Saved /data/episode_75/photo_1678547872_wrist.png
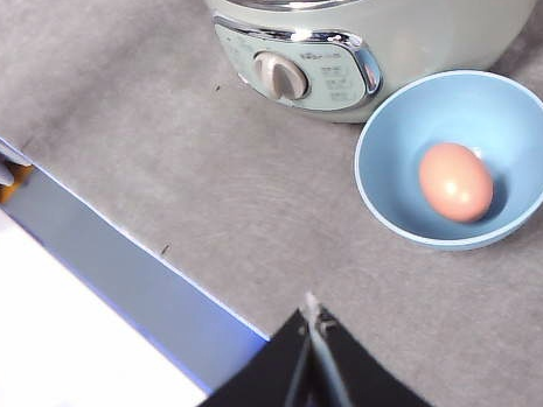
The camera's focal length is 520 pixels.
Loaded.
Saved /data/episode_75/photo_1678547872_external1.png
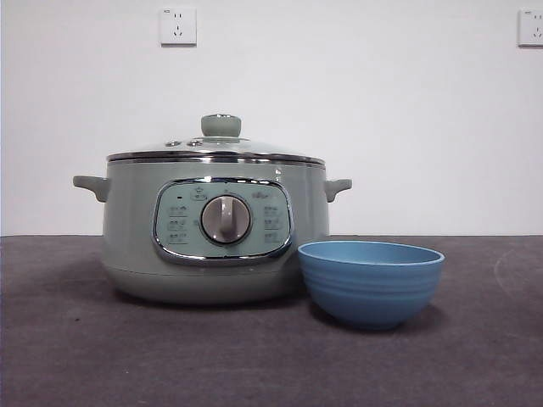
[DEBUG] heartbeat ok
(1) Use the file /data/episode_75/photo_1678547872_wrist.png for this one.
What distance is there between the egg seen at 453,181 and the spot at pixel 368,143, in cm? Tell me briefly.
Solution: It's about 6.0 cm.
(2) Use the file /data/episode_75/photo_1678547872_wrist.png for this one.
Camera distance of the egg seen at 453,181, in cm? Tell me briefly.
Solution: The depth is 32.1 cm.
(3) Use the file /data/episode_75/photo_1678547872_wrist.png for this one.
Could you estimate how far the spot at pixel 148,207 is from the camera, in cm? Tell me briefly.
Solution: It's roughly 45.9 cm from the lens.
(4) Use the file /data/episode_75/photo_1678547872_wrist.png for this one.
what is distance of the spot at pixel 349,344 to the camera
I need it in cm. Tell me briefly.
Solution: That's 10.6 cm.
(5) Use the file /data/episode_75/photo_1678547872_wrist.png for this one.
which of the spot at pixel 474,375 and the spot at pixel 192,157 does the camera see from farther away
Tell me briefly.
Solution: The farther one is the spot at pixel 192,157.
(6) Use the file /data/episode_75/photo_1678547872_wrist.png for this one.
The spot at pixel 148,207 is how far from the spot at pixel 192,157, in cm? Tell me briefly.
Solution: Straight line: 5.7 cm.
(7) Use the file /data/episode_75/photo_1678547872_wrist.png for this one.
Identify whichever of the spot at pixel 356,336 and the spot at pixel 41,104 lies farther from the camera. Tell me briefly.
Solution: That would be the spot at pixel 41,104.
